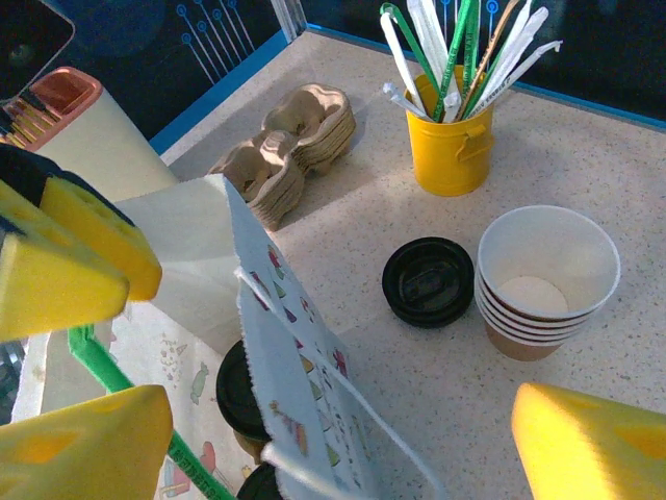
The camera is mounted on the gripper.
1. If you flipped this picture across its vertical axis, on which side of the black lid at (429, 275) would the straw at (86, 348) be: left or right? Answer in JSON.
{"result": "right"}
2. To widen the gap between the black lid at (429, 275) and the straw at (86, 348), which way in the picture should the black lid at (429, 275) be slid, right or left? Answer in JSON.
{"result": "right"}
